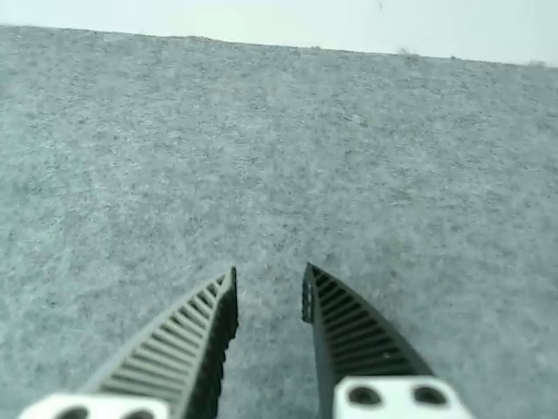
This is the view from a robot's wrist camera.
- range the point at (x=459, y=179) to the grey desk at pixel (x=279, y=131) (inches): 5.0
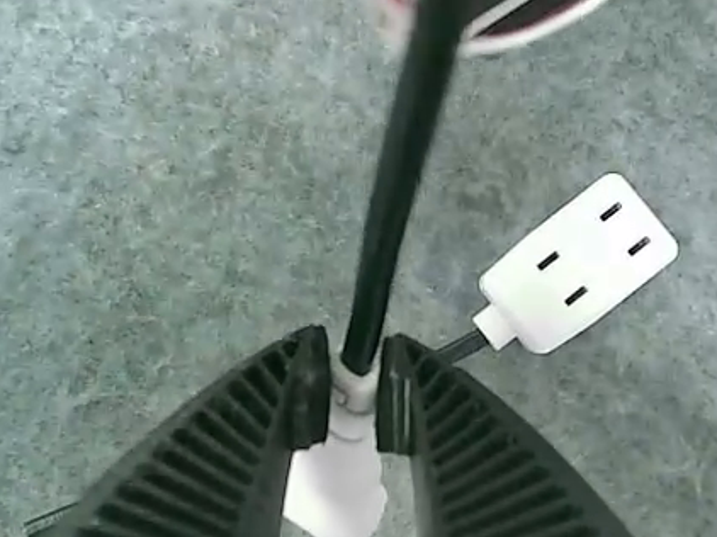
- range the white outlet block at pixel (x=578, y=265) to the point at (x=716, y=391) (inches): 2.3
